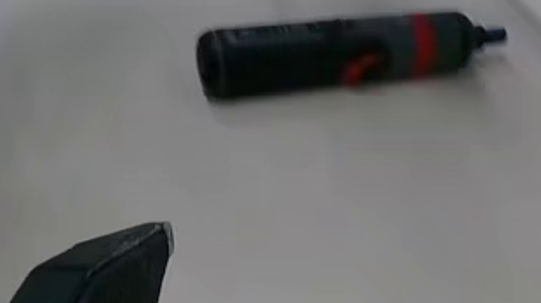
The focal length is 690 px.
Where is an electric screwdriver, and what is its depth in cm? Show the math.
Position in the image: (336, 53)
Edge pixels: (348, 19), (355, 85)
Span in the image = √((355 − 348)² + (85 − 19)²) = 66 px
Actual span ≈ 3.4 cm
Depth = focal length × actual span ÷ span in the image = 690 × 3.4 ÷ 66 = 35.5 cm
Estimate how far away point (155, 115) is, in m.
0.340
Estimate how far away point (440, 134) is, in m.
0.346
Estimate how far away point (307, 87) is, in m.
0.360
